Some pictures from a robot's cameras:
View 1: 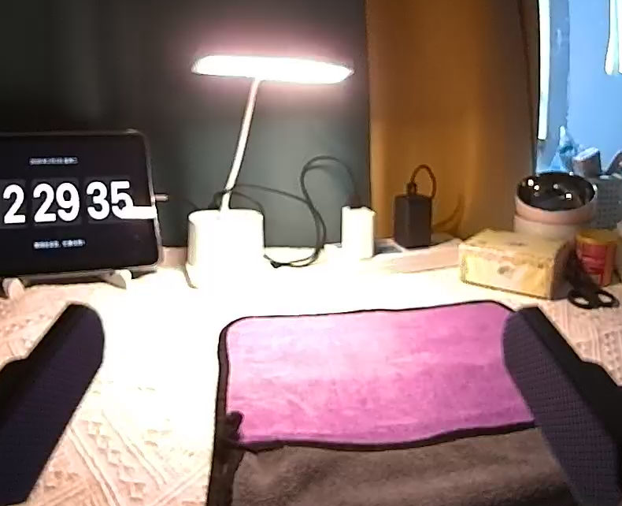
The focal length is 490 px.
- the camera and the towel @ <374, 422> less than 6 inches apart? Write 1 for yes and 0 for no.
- 0
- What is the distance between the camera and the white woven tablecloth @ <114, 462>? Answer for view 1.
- 10.4 inches from the camera.
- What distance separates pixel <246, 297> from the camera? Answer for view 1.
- Its depth is about 20.9 inches.
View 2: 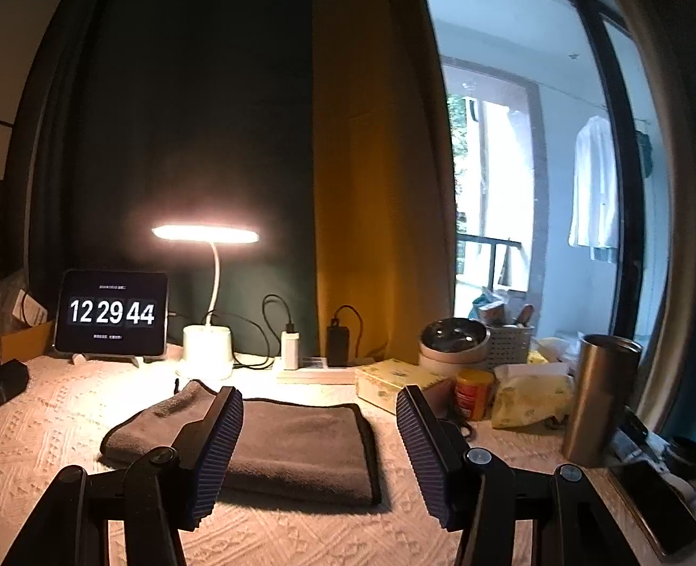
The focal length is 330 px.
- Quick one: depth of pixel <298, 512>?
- Estimated at 9.4 inches.
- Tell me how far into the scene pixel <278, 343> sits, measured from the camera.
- Estimated at 24.6 inches.
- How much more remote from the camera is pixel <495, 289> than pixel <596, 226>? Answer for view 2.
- 36.4 inches behind.
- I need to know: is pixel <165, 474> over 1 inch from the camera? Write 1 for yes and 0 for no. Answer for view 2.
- 1
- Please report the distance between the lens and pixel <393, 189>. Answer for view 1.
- I'd estimate 26.8 inches.
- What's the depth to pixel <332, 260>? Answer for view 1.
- Looks like 24.5 inches.
